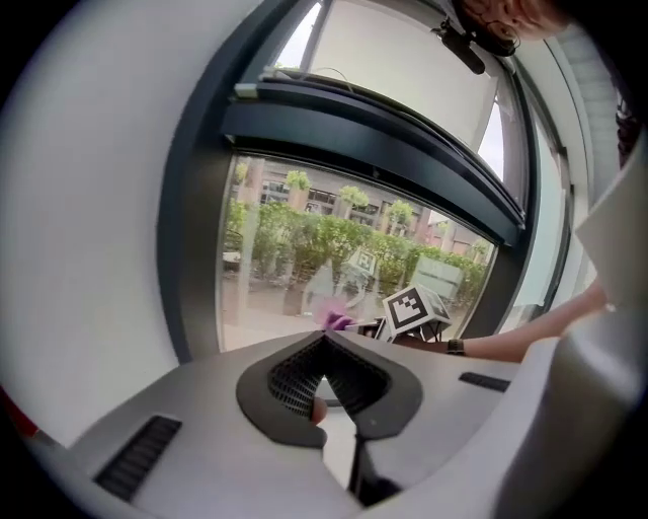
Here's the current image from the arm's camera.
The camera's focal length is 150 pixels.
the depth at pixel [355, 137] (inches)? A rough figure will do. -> Approximately 7 in.
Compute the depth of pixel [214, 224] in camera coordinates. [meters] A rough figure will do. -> Approximately 0.24 m.
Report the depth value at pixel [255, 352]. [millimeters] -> Approximately 72 mm.
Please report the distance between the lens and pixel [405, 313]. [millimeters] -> Approximately 197 mm.
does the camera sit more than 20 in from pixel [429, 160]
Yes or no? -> No.
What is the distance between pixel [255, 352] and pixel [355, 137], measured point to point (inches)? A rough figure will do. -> Approximately 11 in.
